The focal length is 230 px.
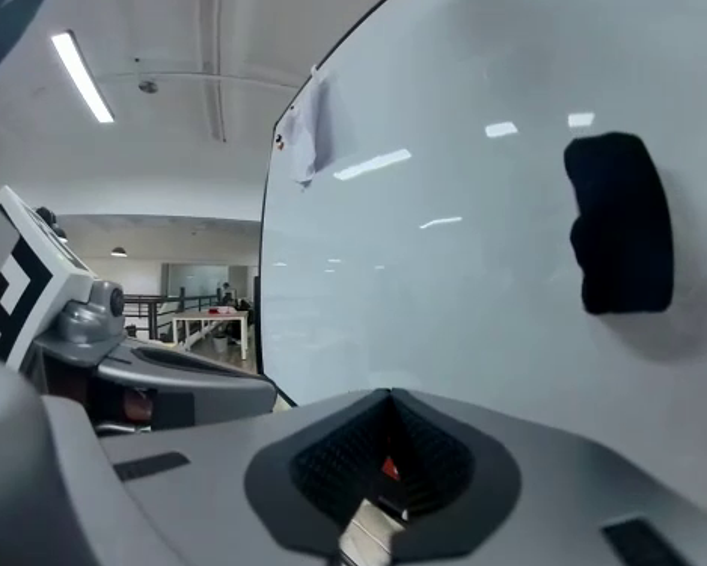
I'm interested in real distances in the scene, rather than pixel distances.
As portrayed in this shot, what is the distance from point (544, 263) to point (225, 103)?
360.7cm

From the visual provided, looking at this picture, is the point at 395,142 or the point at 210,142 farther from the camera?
the point at 210,142

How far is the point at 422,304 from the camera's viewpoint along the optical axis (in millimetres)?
229

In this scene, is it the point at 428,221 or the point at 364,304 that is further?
the point at 364,304

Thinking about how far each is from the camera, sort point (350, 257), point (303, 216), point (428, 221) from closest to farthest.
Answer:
1. point (428, 221)
2. point (350, 257)
3. point (303, 216)

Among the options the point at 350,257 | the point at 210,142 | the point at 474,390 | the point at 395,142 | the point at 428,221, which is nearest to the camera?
the point at 474,390

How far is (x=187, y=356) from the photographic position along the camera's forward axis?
0.504 ft

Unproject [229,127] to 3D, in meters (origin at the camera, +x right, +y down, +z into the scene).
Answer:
(-1.841, -2.182, 2.745)

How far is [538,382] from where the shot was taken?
0.134m

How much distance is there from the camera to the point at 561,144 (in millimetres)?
115

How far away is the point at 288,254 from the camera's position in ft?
1.757

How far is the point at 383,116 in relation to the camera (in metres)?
0.284

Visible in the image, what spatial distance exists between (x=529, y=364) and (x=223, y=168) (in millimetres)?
4025

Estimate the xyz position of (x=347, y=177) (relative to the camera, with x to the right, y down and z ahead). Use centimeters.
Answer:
(-1.3, -17.0, 34.9)

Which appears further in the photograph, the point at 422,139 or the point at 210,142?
the point at 210,142

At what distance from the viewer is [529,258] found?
0.472 feet

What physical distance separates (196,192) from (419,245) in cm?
374.5

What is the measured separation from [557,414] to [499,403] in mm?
49

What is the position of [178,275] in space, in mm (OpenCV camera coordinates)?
(-4064, -150, 4741)

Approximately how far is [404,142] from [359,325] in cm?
24.9

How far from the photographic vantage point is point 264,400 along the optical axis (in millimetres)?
135

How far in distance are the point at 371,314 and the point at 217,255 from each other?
539.2 cm

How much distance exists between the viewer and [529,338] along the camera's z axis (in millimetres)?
142
